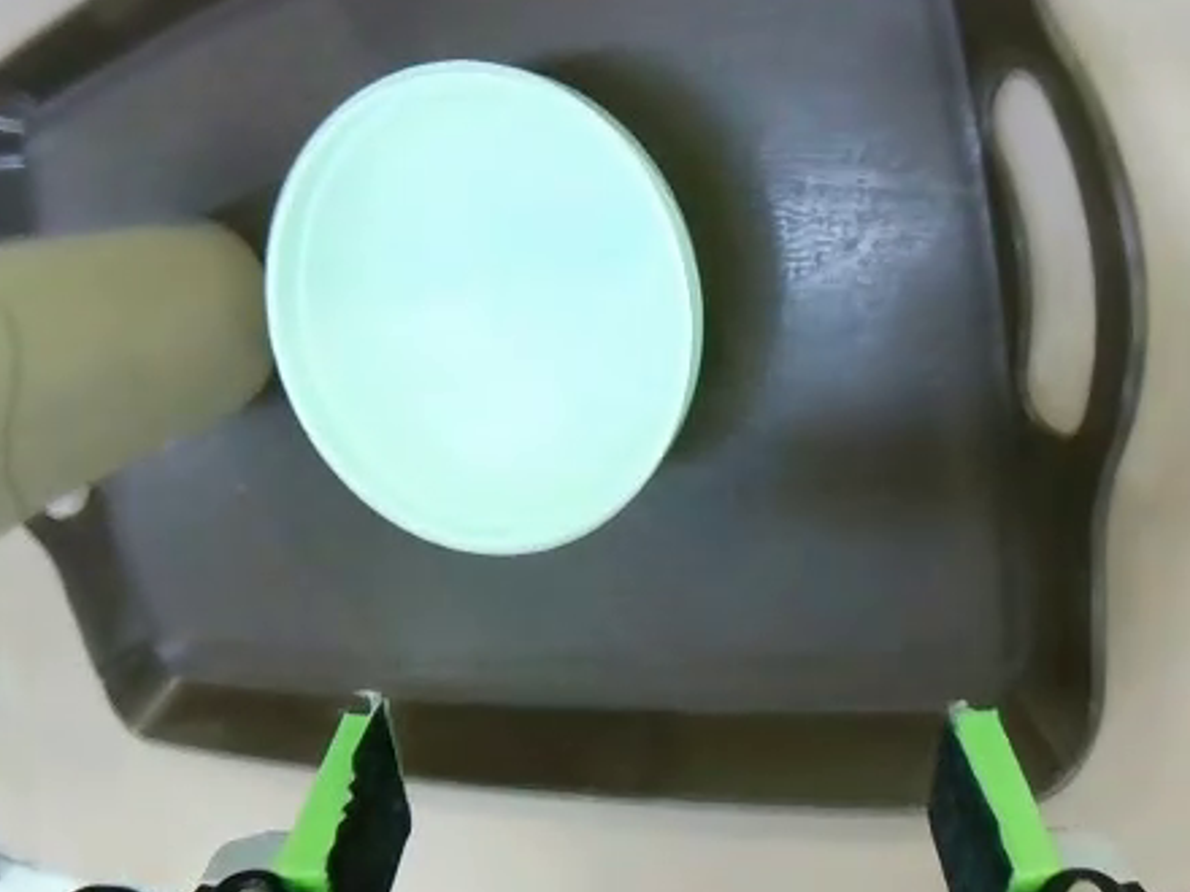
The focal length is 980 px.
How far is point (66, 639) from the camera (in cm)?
42.9
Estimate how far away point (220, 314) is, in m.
0.280
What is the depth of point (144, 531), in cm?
37.1
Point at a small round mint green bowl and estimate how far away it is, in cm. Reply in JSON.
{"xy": [488, 287], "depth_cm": 26.6}
